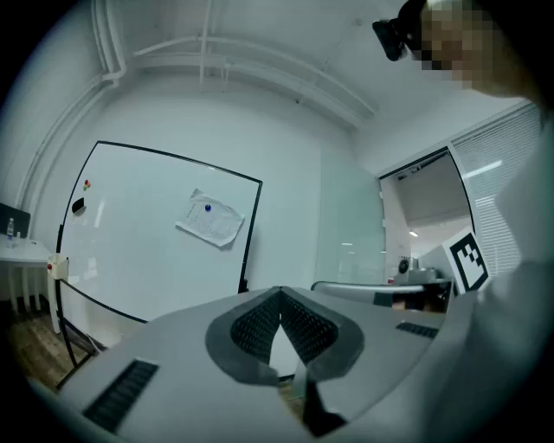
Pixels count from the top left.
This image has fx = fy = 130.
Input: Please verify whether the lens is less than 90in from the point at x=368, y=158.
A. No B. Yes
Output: B
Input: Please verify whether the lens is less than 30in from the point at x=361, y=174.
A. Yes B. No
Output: B
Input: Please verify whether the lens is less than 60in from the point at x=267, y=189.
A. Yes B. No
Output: A
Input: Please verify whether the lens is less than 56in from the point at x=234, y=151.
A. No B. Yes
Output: B
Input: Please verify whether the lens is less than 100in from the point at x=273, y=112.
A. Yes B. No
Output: A
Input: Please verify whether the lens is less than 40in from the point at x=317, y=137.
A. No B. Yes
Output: A
